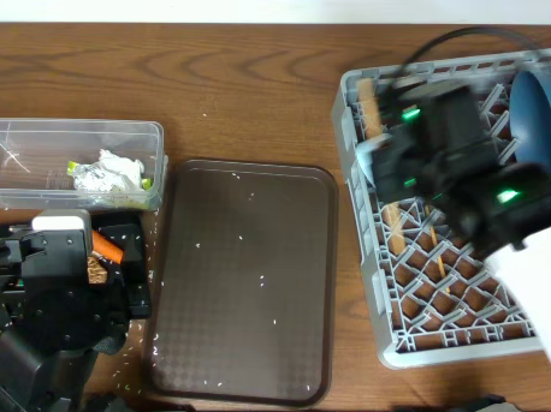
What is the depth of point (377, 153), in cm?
60.6
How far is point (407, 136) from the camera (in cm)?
62.9
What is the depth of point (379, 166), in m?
0.611
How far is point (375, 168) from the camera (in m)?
0.611
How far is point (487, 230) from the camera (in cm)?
44.6
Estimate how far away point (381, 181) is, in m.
0.617
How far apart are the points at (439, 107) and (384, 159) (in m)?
0.138
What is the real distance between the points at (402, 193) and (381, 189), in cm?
2.6
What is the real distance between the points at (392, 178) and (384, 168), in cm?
1.5
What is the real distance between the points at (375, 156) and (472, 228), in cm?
17.5
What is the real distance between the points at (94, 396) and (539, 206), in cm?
57.6
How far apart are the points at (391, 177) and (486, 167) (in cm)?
13.2
